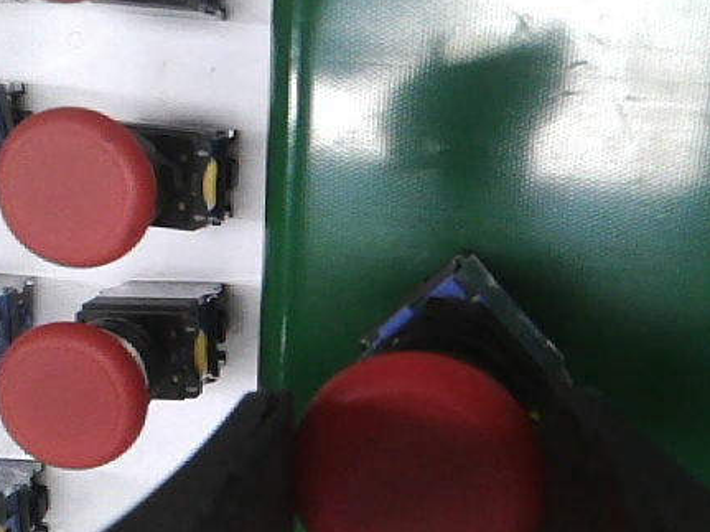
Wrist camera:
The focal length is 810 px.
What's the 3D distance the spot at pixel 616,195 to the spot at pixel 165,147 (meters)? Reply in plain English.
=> Going straight from the spot at pixel 616,195 to the spot at pixel 165,147 covers 0.12m.
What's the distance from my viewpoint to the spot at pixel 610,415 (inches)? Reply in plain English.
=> In this image, the depth of the spot at pixel 610,415 is roughly 4in.
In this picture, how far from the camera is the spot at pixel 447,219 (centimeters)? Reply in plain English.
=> The spot at pixel 447,219 has a depth from the camera of 19cm.
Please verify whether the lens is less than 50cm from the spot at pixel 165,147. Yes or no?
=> Yes
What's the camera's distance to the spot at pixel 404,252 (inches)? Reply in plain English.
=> The z-distance from the camera to the spot at pixel 404,252 is 7in.
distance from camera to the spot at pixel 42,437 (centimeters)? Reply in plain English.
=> Along the camera's viewing axis, the spot at pixel 42,437 is 21cm out.
